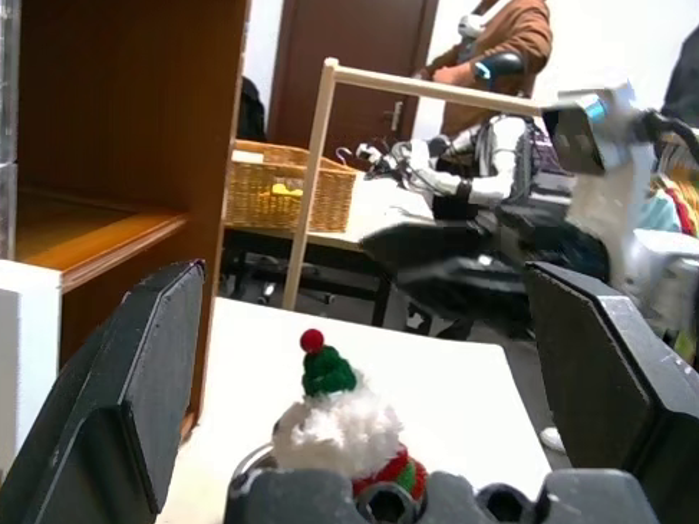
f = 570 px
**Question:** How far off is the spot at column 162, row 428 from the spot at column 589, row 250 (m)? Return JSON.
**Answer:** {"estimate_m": 0.277}

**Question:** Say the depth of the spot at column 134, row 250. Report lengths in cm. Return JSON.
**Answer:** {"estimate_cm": 31.6}

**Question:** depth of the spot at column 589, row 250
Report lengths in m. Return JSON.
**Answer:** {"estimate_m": 0.310}

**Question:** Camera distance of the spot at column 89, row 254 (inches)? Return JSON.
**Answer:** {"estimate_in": 10.7}

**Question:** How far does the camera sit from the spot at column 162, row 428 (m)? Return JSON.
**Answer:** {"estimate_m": 0.083}

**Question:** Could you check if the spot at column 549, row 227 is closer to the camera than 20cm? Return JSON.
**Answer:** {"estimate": false}

